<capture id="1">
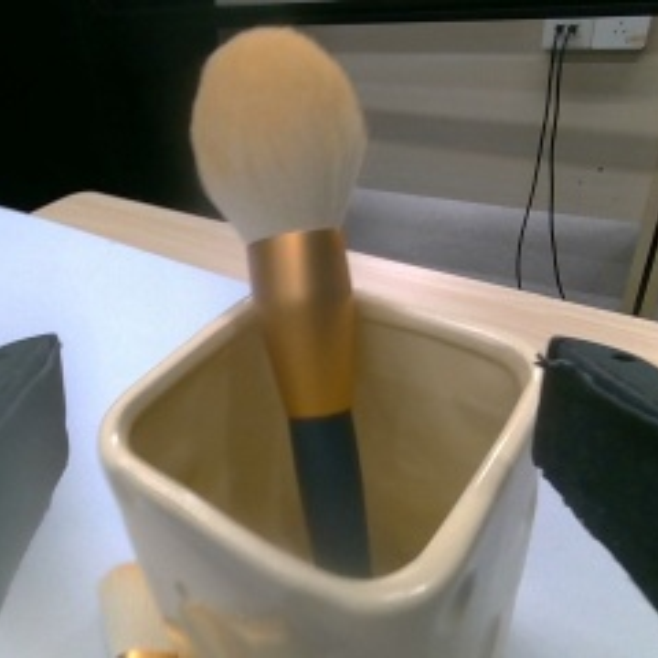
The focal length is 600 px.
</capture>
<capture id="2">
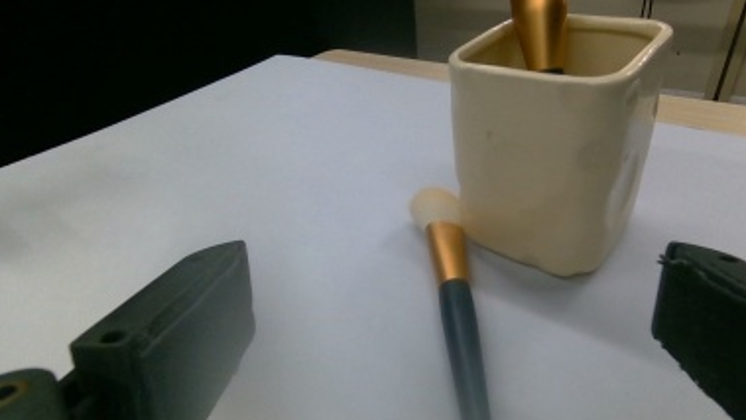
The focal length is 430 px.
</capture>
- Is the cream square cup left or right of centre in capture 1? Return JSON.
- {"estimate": "left"}
